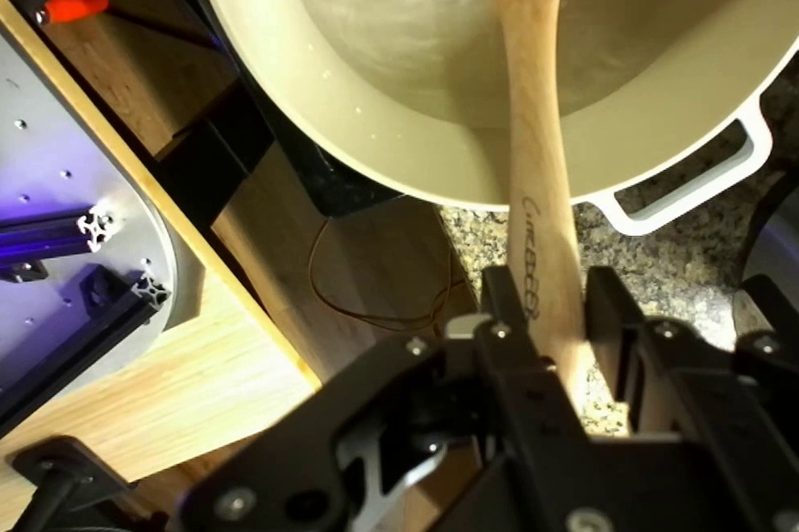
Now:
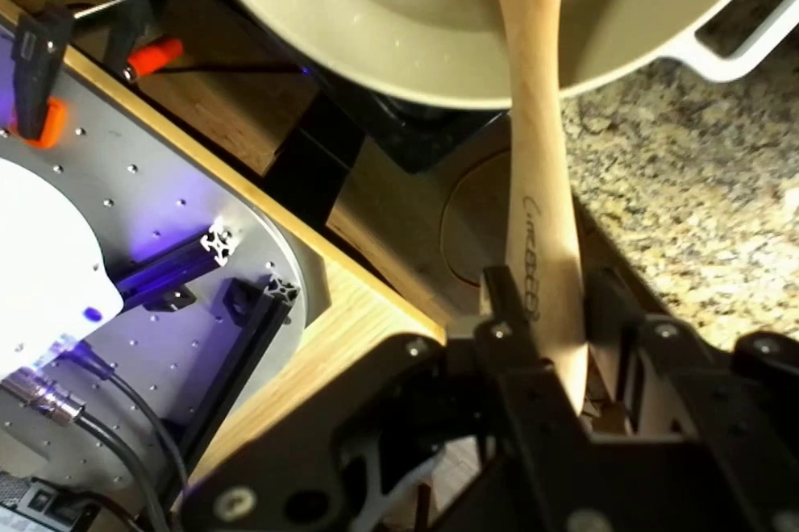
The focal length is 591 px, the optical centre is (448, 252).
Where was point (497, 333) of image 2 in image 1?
on the gripper
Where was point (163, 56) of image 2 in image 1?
[84, 7]
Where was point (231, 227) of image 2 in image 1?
[115, 213]
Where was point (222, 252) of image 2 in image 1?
[97, 237]
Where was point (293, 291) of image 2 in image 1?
[162, 294]
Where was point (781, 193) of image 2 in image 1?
hidden
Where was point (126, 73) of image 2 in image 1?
[39, 16]
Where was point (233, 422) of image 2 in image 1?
[44, 412]
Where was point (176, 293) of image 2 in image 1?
[27, 265]
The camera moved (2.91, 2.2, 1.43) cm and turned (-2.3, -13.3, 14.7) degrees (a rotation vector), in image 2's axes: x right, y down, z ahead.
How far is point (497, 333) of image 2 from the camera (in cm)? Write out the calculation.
Same point in image 1: it moves with the camera, so can't triangulate
Depth by eye ≈ 12.6 cm
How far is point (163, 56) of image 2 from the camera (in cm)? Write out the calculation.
Same point in image 1: (84, 7)
Lens distortion: small
Without the rotation = (84, 7) rotated by (2.3, 13.3, -14.7) degrees = (202, 83)
Disparity in x = 202 - 163 = 39 px
Pixels from centre = 202 - 448 = -246 px
Depth = (focal length · move right - pixels from centre · move ahead) / disparity = (591 · 2.91 - (-246) · 1.43) / 39 = (1719.81 - (-351.78)) / 39 = 2071.59 / 39 = 53.1 cm
